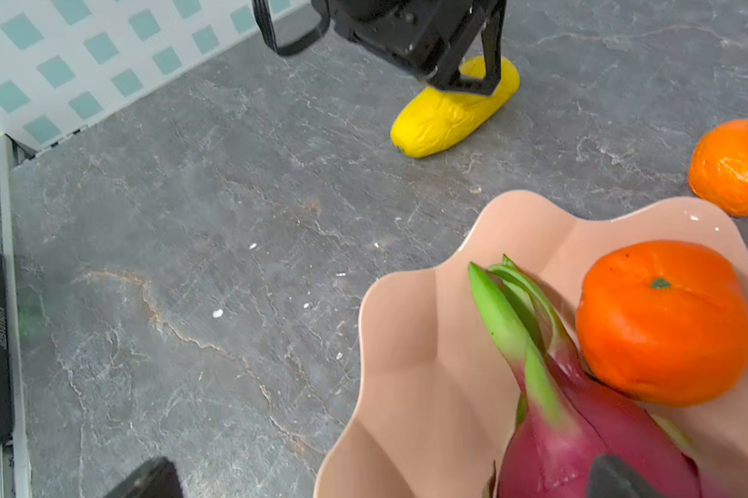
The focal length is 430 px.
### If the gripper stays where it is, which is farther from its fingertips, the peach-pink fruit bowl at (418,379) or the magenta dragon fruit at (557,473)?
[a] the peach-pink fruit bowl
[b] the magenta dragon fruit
[a]

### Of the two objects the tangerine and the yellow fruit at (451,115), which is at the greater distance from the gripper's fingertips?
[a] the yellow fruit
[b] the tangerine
[a]

